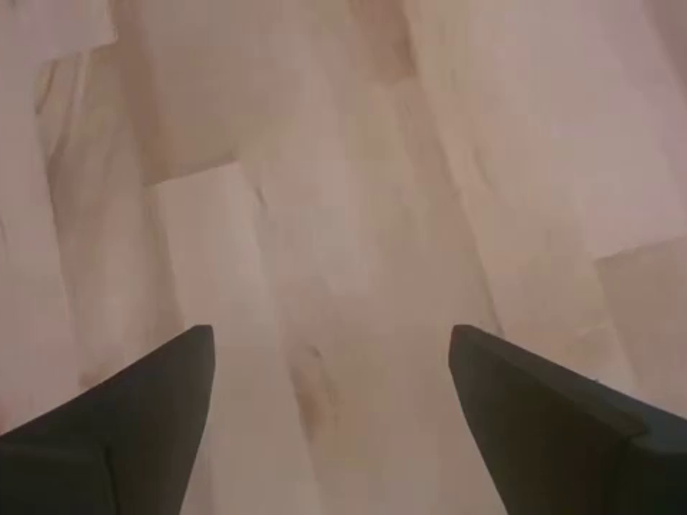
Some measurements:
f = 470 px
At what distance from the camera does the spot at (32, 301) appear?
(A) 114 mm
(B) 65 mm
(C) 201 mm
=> C
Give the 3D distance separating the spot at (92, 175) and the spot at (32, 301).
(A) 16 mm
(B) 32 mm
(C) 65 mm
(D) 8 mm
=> C
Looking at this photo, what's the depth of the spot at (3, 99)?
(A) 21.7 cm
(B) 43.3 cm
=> A
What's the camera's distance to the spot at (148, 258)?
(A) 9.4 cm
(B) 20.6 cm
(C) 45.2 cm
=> B
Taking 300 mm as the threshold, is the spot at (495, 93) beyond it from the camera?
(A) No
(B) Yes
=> A
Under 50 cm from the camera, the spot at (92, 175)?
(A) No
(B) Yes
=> B
